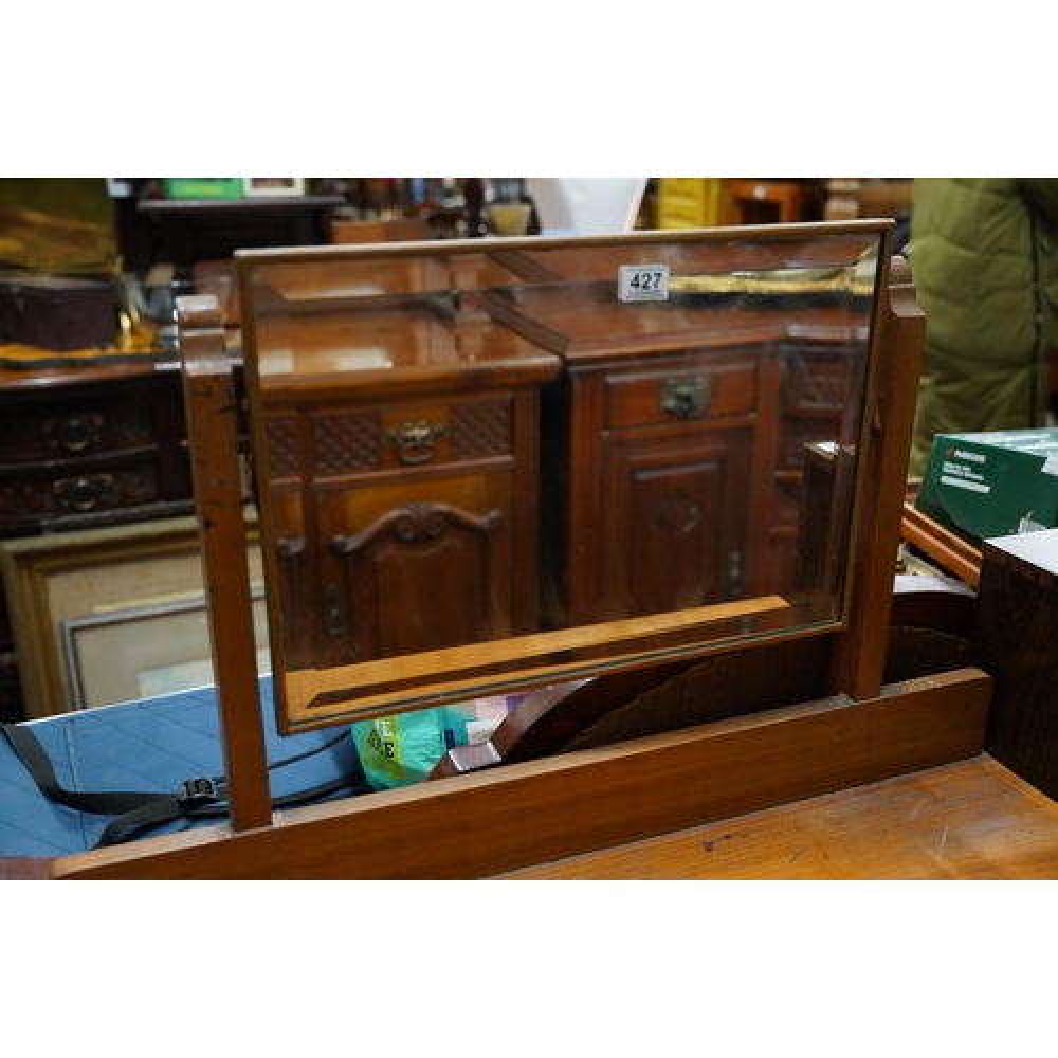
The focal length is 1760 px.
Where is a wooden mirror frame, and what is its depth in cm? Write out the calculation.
Position in the image: (530, 646)
Endpoints: (263, 525), (872, 360)
Span in the image = √((872 - 263)² + (525 - 360)²) = 631 px
Actual span ≈ 52.2 cm
Depth = focal length × actual span / span in the image = 1760 × 52.2 / 631 = 145.6 cm
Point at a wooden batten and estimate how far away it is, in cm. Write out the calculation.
Position in the image: (587, 796)
Endpoints: (53, 872), (980, 720)
Span in the image = √((980 - 53)² + (872 - 720)²) = 939 px
Actual span ≈ 80.1 cm
Depth = focal length × actual span / span in the image = 1760 × 80.1 / 939 = 150.1 cm
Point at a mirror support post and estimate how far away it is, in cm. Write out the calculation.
Position in the image: (223, 555)
Endpoints: (197, 297), (252, 826)
Span in the image = √((252 - 197)² + (826 - 297)²) = 532 px
Actual span ≈ 40.3 cm
Depth = focal length × actual span / span in the image = 1760 × 40.3 / 532 = 133.3 cm
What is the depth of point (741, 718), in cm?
155.8
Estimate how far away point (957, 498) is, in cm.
187.5
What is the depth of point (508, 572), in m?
1.65
